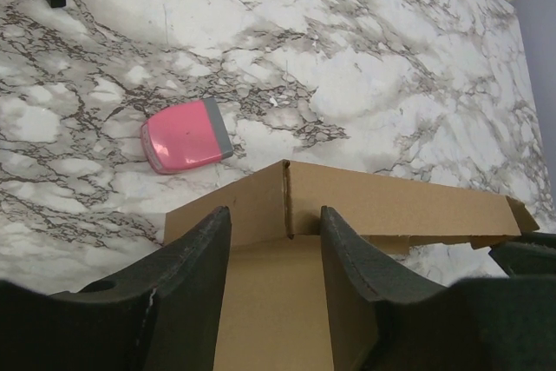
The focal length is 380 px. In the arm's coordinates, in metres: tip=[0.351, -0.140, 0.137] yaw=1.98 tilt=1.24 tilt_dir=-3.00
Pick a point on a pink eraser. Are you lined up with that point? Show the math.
Pink eraser: at (184, 134)
Going straight down, the gripper lands at: (274, 214)
Offset right in the image ≈ 0.000 m
Offset up in the image ≈ 0.063 m
Image right, in the arm's axes = (cos(yaw), sin(yaw)) = (cos(1.98), sin(1.98)) = (-0.398, 0.917)
Image up, in the arm's axes = (-sin(yaw), cos(yaw)) = (-0.917, -0.398)
Move = offset right × image right + offset up × image up = 0.000 × (-0.398, 0.917) + 0.063 × (-0.917, -0.398) = (-0.058, -0.025) m
Target = tip + move = (0.351, -0.140) + (-0.058, -0.025) = (0.293, -0.165) m
Length of the move = √((-0.058)² + (-0.025)²) = 0.063 m
Lined up (within 0.02 m)? 0.063 ≥ 0.02, so no
